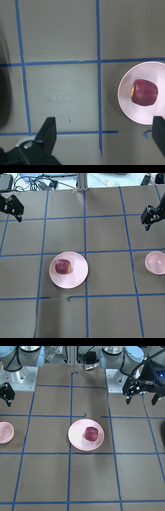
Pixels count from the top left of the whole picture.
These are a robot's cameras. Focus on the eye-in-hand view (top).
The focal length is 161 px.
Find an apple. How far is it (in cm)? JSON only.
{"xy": [144, 92], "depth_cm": 43.8}
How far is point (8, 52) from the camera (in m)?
0.501
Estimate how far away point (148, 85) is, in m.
0.446
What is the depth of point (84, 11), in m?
0.478
